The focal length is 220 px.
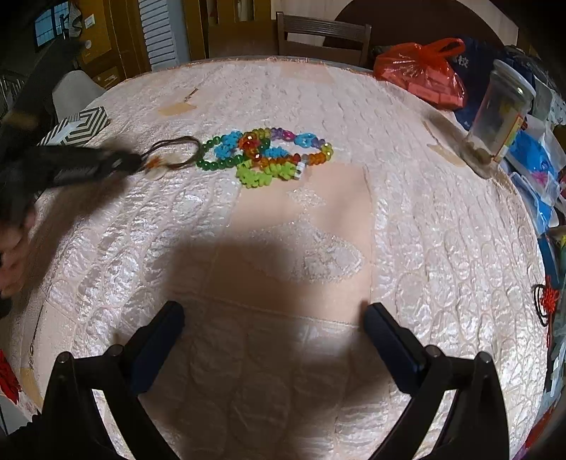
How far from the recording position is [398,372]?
0.209 ft

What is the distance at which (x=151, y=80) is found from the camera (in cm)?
38.1

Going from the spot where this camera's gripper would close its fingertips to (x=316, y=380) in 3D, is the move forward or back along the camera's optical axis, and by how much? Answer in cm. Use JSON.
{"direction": "back", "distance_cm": 3.7}

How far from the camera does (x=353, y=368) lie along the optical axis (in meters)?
0.094

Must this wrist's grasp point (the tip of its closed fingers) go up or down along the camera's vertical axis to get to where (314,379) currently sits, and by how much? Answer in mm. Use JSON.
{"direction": "down", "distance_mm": 33}

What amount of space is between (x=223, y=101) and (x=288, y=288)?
269mm

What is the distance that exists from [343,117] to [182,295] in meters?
0.254

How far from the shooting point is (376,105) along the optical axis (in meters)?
0.257

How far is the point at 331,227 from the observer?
0.138 metres

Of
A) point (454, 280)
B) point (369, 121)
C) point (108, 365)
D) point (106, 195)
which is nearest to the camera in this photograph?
point (108, 365)

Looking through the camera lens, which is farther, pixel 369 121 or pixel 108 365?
pixel 369 121

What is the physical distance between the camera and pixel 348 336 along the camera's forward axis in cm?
10.4

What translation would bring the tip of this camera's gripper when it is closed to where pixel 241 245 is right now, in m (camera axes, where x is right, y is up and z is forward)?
(-0.020, 0.034, 0.003)

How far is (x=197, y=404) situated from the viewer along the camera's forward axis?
84mm

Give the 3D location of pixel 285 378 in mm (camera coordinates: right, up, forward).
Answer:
(6, -68, 93)

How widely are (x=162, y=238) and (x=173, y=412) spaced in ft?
0.363

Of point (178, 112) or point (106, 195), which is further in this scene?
point (178, 112)

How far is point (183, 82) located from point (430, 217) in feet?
1.550

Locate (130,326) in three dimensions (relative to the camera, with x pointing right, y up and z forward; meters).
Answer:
(-0.087, -0.051, 0.103)

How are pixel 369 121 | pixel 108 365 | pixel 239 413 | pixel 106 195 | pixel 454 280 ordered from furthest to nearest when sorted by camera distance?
pixel 369 121
pixel 106 195
pixel 454 280
pixel 239 413
pixel 108 365

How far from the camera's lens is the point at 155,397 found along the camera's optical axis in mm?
83

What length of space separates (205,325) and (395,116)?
13.41 inches

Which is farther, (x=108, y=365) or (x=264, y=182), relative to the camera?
(x=264, y=182)

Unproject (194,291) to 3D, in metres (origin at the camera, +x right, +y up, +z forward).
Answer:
(-0.045, -0.028, 0.116)

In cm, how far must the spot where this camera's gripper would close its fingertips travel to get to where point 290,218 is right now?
5.4

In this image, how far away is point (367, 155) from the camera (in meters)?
0.182
